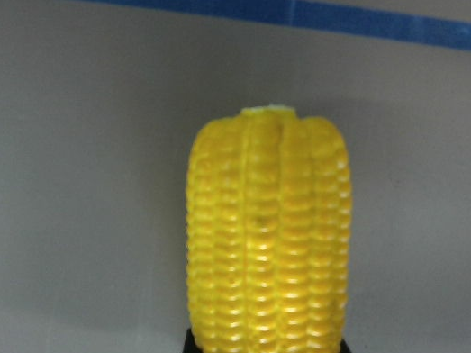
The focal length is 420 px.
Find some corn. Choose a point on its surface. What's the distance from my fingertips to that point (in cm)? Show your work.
Where the fingertips would meet: pixel (260, 351), depth ≈ 16.0 cm
Corn: pixel (268, 204), depth ≈ 10.8 cm
Forward = object depth − fingertip depth = 10.8 − 16.0 = -5.2 cm
Right of the fingertips ≈ -0.2 cm
Down from the fingertips ≈ -5.7 cm
Distance = √(forward² + right² + down²) = √((-5.2)² + (-0.2)² + (-5.7)²) = 7.7 cm
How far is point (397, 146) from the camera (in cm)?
15.7
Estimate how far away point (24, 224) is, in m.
0.159
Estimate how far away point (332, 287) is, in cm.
11.5
